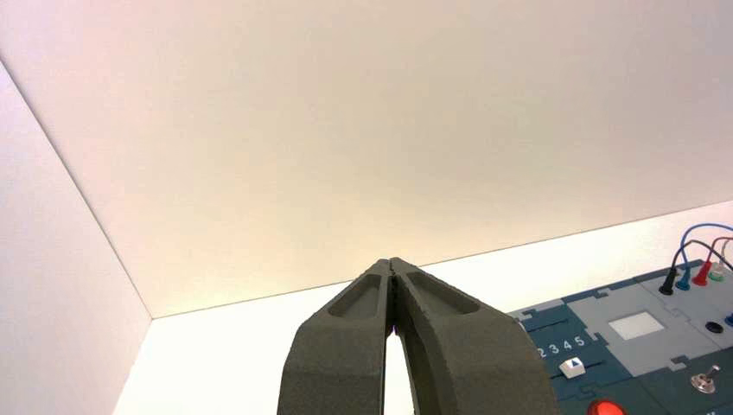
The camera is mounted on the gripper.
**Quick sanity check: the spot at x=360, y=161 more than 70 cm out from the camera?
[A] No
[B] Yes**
A

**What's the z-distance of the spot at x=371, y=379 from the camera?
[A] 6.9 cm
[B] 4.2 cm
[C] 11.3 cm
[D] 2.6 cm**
A

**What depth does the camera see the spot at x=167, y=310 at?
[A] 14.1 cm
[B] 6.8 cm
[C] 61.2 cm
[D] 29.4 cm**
C

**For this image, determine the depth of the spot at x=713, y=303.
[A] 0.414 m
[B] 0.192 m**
A

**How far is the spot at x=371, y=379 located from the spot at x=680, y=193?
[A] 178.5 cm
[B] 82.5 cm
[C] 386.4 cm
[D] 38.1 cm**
B

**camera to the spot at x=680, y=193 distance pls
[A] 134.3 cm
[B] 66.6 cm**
B

